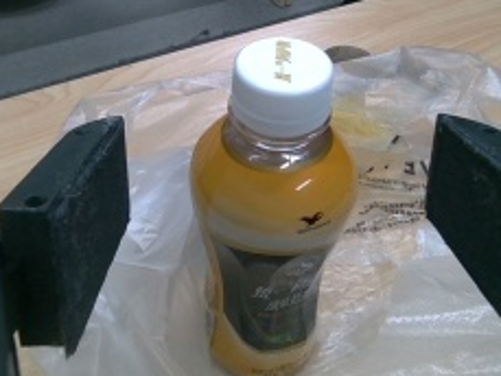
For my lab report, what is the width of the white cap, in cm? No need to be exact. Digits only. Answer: 3
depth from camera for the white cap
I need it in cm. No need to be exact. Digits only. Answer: 14
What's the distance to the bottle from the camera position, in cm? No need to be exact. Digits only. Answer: 15
